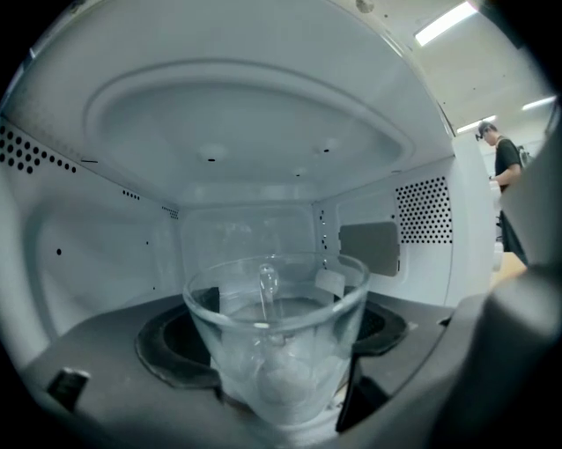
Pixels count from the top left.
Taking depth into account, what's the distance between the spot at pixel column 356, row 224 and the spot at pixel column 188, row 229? 11.5in
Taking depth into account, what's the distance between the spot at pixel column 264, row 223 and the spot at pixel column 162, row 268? 7.8in
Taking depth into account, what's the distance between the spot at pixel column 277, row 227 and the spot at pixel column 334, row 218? 4.5in
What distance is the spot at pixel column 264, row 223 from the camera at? Maybe 10.5in.
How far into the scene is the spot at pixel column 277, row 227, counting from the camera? About 10.8in.
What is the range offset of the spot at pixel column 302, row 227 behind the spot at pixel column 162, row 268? Depth difference is 5.0in.
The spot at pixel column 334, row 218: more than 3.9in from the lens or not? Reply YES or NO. YES.
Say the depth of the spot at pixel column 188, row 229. It's roughly 8.5in from the lens.
